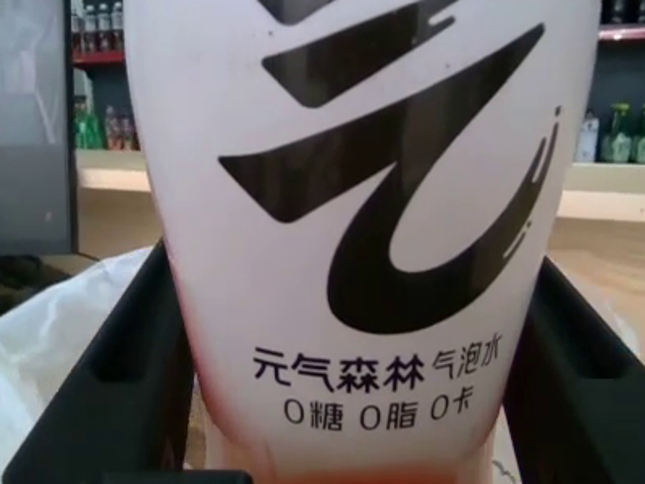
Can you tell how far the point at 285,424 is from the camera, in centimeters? Estimated at 7.8 centimeters.
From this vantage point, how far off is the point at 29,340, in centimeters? It's 28.2 centimeters away.
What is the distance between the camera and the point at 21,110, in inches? Its depth is about 19.7 inches.
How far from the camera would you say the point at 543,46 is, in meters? 0.059 meters from the camera.
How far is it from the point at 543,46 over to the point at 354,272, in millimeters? Just about 33 millimeters.
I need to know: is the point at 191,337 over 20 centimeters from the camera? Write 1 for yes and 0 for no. 0
